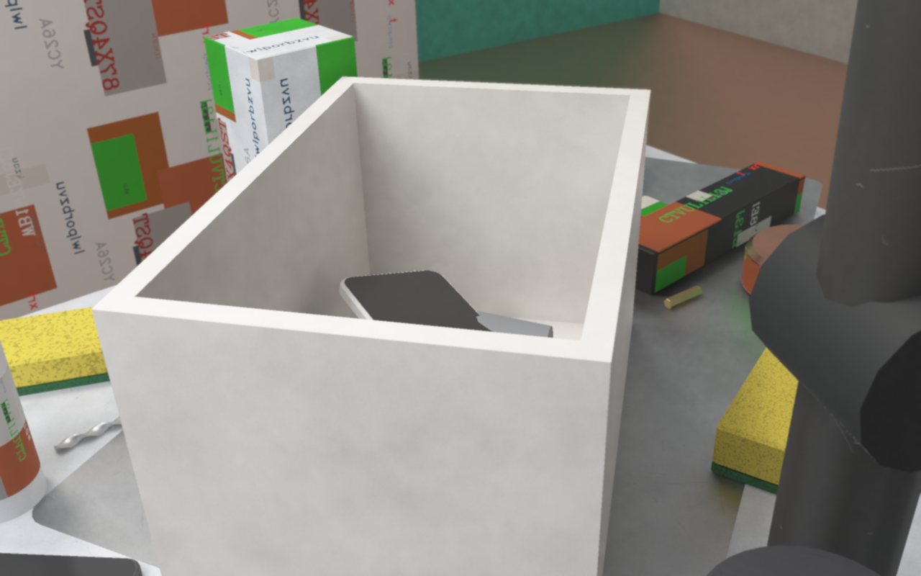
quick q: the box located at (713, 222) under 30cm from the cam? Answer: Nope
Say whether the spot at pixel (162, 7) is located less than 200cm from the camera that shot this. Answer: Yep
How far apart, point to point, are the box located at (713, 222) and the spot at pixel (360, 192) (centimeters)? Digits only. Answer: 27.6
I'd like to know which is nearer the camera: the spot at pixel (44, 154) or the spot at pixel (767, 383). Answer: spot at pixel (767, 383)
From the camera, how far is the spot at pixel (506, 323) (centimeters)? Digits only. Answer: 54.1
